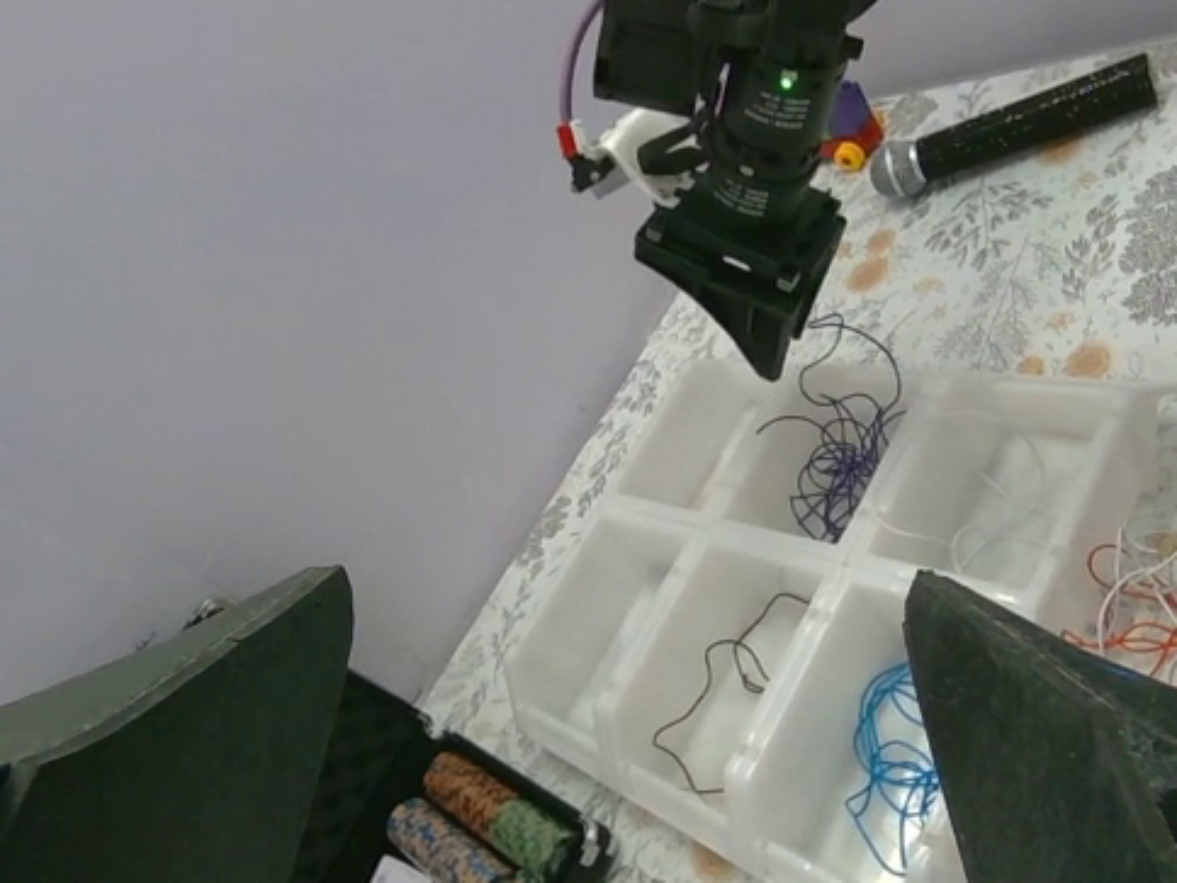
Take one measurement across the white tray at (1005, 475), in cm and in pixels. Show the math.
True span ≈ 33.8 cm
Opposite edges: (703, 843), (973, 375)
Span in the image = √((973 − 703)² + (843 − 375)²) = 540 px
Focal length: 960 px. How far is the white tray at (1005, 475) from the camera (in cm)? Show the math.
Distance = focal length × true span ÷ span in the image = 960 × 33.8 ÷ 540 = 60.1 cm
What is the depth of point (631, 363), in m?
1.00
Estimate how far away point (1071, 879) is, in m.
0.09
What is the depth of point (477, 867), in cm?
65.7
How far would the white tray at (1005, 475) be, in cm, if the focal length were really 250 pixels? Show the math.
Distance = focal length × true span ÷ span in the image = 250 × 33.8 ÷ 540 = 15.6 cm
